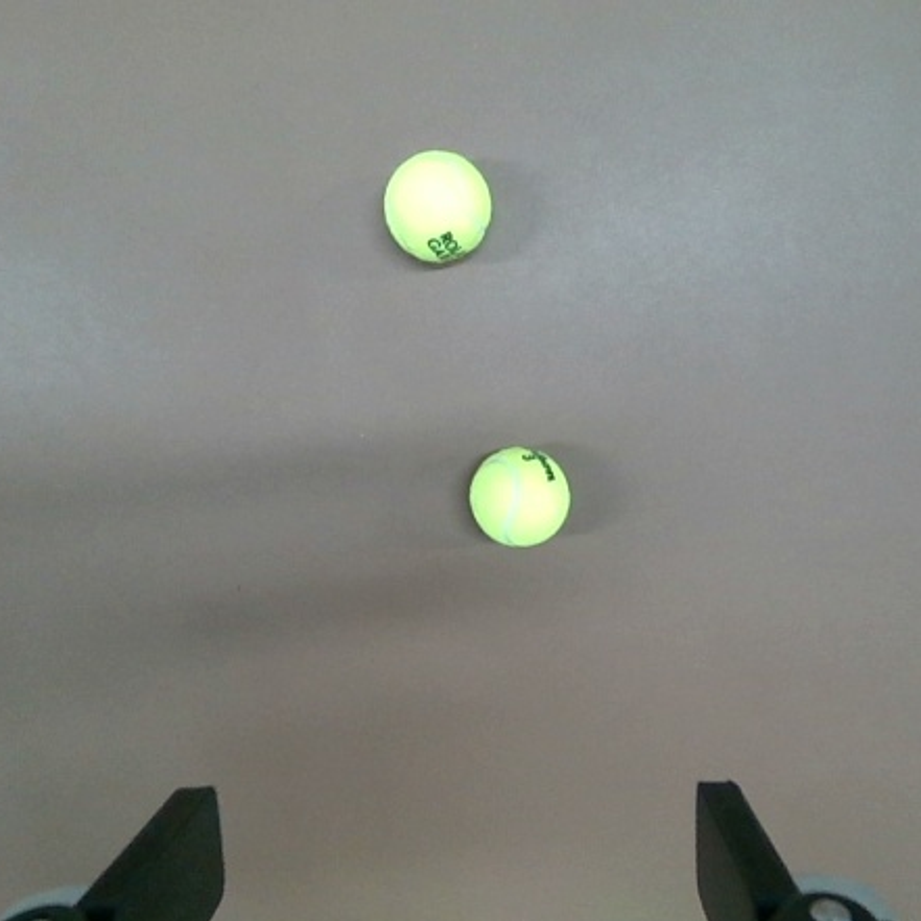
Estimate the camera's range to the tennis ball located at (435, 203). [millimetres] 482 mm.
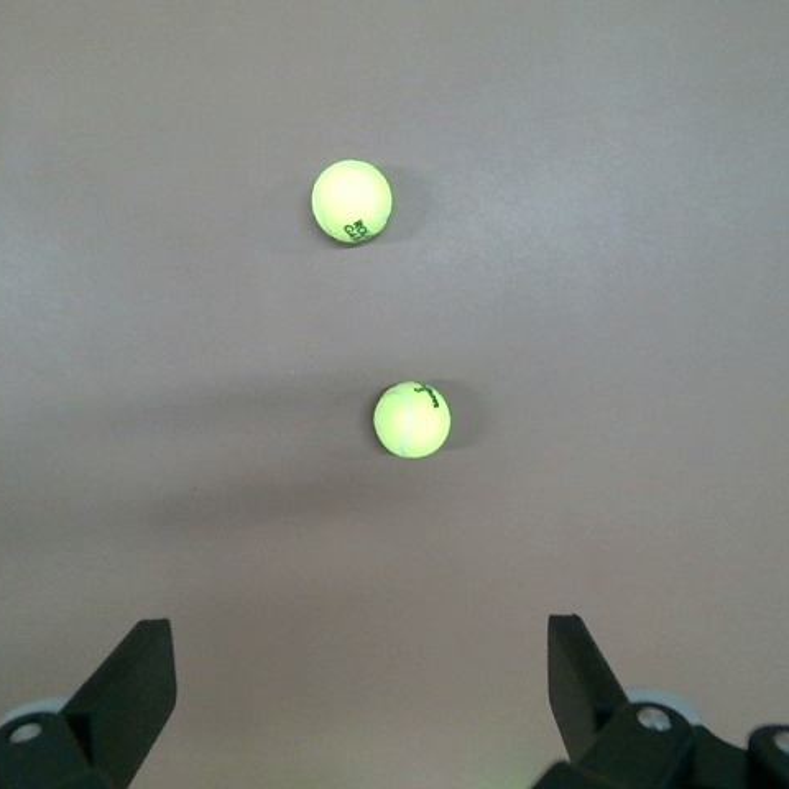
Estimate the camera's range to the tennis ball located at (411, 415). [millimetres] 541 mm.
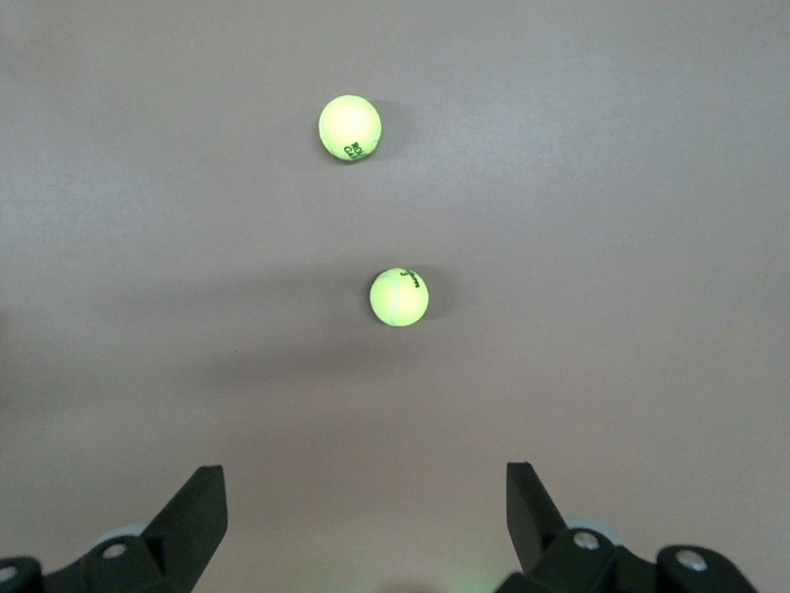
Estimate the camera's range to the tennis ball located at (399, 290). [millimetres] 529 mm.
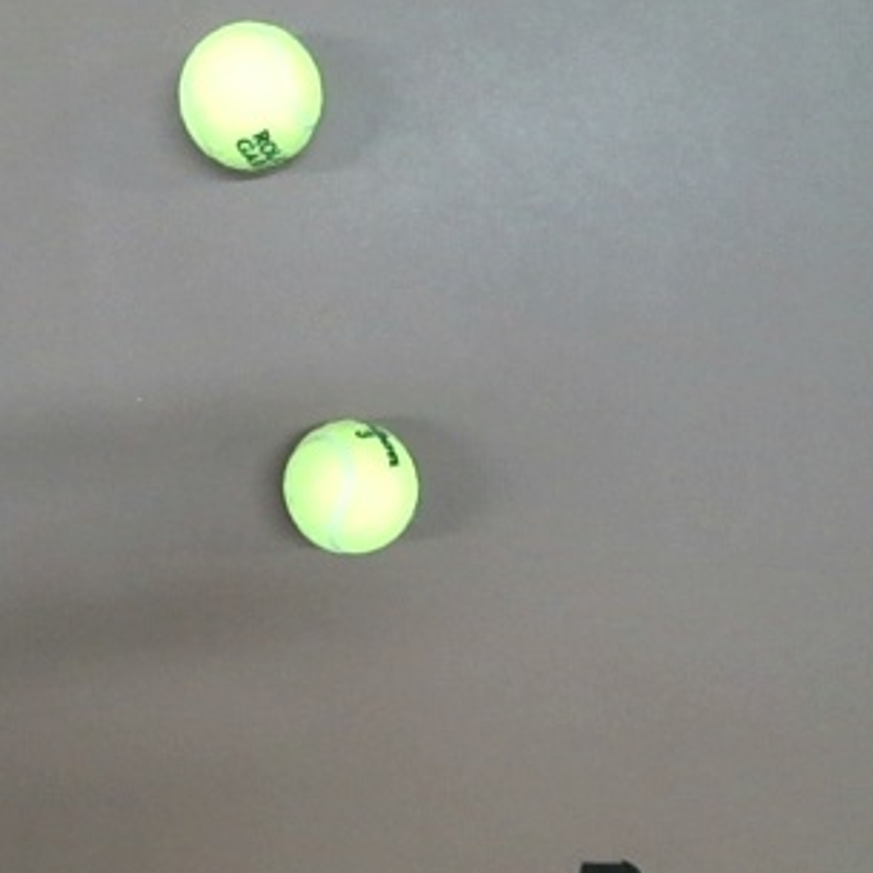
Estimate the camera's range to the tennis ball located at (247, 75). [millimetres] 492 mm.
